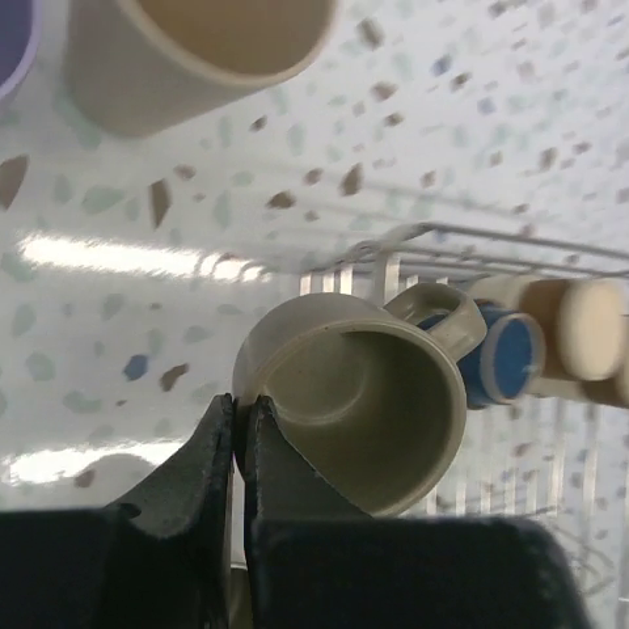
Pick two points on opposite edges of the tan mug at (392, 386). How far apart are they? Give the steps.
True span ~ 6.6 cm
Edges: (287, 302), (460, 440)
Span in the image = sqrt((460 - 287)**2 + (440 - 302)**2) = 221 px
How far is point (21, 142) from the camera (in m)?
0.243
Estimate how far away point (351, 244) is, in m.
0.349
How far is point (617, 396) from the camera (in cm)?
33.9
